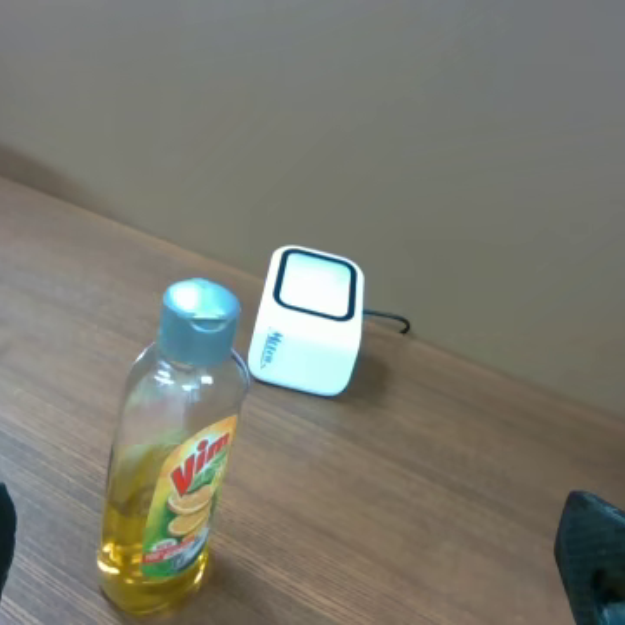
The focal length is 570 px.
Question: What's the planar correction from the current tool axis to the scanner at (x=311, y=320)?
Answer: right: 0.019 m, down: 0.131 m

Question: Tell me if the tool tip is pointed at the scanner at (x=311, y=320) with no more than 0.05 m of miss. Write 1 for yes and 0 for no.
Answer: 0

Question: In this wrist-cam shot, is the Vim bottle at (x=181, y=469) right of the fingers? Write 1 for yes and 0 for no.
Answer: 0

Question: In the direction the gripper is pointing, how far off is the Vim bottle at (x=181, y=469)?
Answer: 0.115 m

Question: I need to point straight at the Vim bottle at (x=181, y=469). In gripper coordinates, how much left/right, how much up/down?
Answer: left: 0.044 m, down: 0.087 m

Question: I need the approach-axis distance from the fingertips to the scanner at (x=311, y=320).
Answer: 0.352 m

